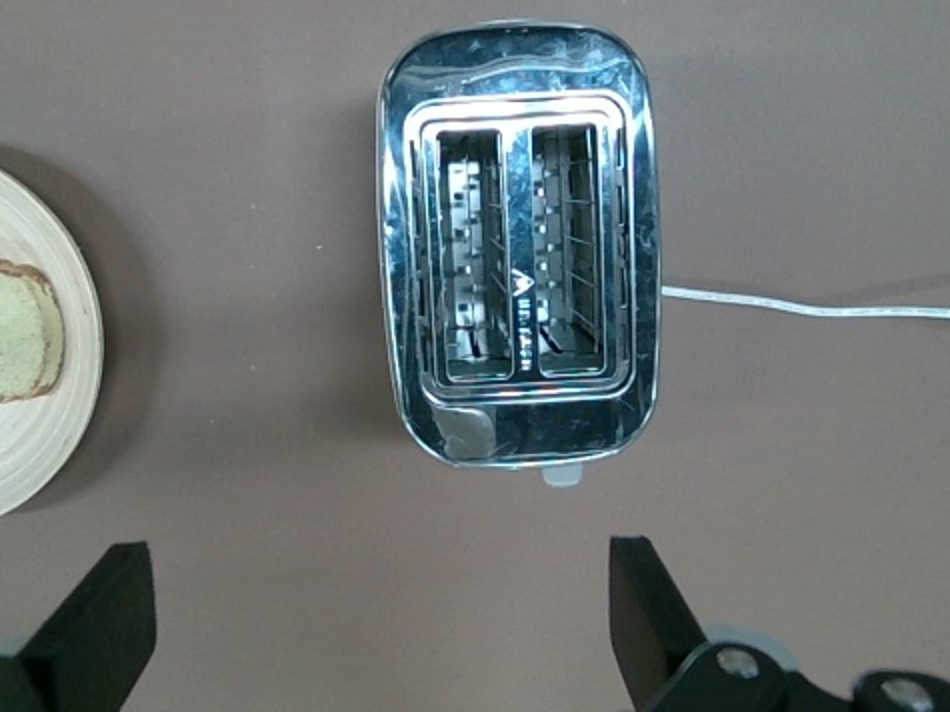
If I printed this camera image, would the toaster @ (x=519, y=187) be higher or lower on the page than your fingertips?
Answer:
Higher
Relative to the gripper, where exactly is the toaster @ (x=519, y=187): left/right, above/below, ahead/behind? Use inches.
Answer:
Right: 2 inches; up: 3 inches; forward: 11 inches
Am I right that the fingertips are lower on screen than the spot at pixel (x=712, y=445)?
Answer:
Yes
